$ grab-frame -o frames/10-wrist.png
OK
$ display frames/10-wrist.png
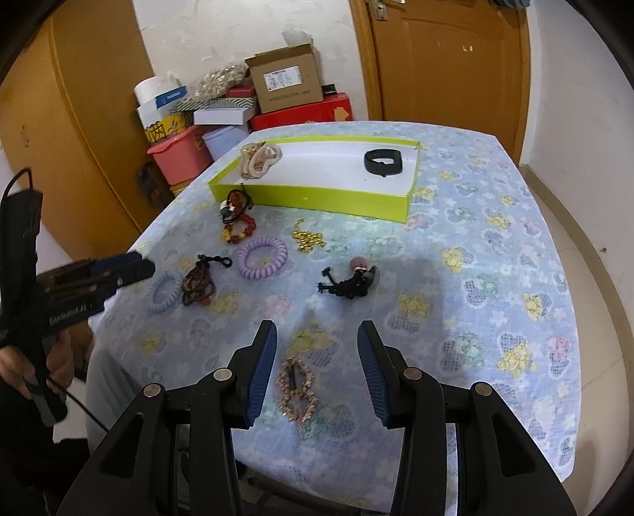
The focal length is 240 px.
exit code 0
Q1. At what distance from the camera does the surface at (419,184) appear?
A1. Along the camera's viewing axis, the surface at (419,184) is 0.277 m out.

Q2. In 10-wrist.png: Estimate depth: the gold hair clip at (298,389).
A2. From the lens, the gold hair clip at (298,389) is about 0.151 m away.

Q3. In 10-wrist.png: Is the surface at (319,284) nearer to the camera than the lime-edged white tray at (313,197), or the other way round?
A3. Between the lime-edged white tray at (313,197) and the surface at (319,284), the lens is nearest to the surface at (319,284).

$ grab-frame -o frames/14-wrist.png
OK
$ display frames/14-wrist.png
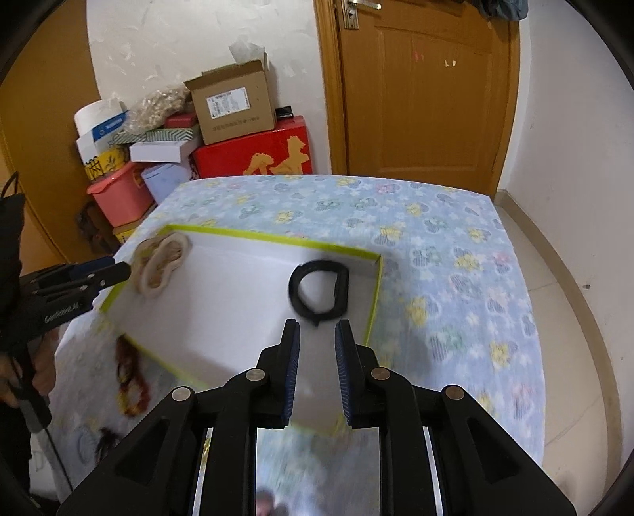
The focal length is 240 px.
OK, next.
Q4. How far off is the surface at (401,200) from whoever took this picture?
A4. Measured from the camera, the surface at (401,200) is 0.314 m away.

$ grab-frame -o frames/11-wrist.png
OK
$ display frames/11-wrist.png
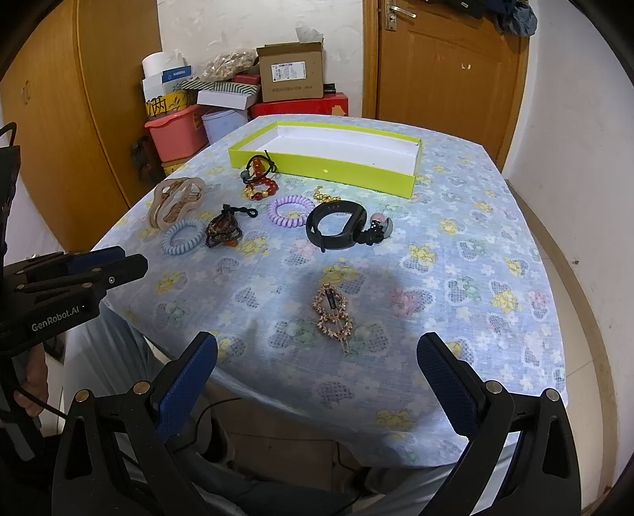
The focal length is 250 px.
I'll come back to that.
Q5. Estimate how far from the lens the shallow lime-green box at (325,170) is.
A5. The camera is separated from the shallow lime-green box at (325,170) by 0.303 m.

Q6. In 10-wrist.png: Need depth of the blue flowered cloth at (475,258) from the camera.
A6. From the lens, the blue flowered cloth at (475,258) is about 0.191 m away.

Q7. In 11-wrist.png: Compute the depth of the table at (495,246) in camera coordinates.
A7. In camera coordinates, the table at (495,246) has a depth of 0.226 m.

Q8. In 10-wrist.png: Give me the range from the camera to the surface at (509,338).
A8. The depth at the surface at (509,338) is 0.137 m.

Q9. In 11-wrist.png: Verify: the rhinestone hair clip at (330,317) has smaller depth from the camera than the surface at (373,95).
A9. yes

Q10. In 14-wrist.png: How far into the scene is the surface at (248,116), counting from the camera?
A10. The camera is separated from the surface at (248,116) by 0.647 m.

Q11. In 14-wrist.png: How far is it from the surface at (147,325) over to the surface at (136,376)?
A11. Straight-line distance, the surface at (147,325) to the surface at (136,376): 0.062 m.

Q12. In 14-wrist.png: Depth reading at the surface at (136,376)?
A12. The depth of the surface at (136,376) is 0.171 m.

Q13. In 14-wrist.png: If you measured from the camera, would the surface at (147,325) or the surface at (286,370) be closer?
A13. Of the surface at (147,325) and the surface at (286,370), nearest the camera position is the surface at (286,370).

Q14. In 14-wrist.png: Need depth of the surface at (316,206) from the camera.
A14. In camera coordinates, the surface at (316,206) has a depth of 0.320 m.

